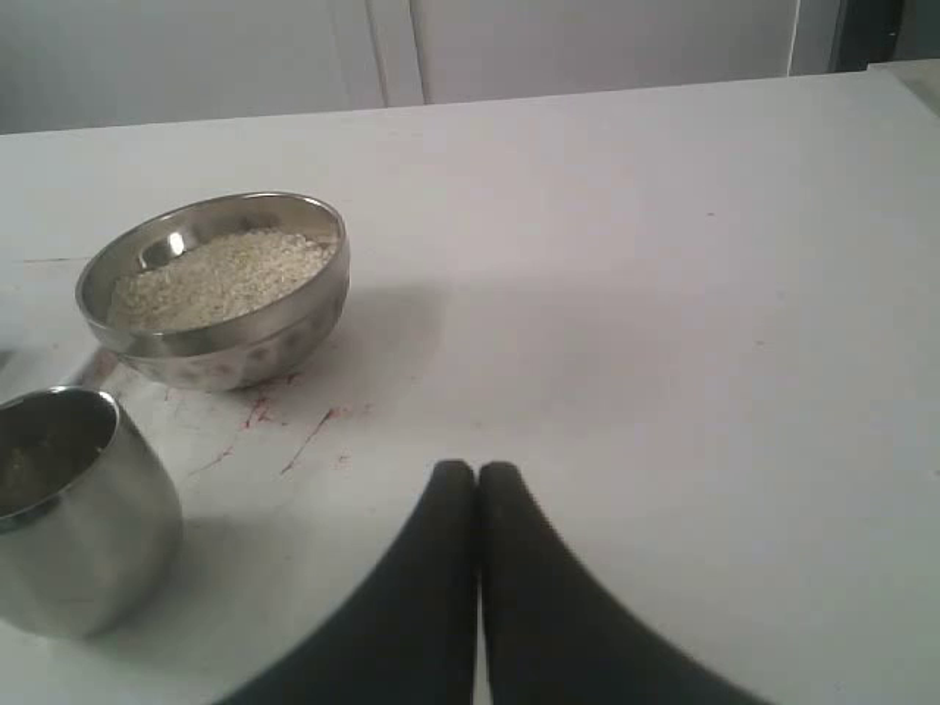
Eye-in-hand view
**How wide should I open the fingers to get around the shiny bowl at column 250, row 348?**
12.4 cm

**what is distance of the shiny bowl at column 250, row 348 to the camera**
34.8 cm

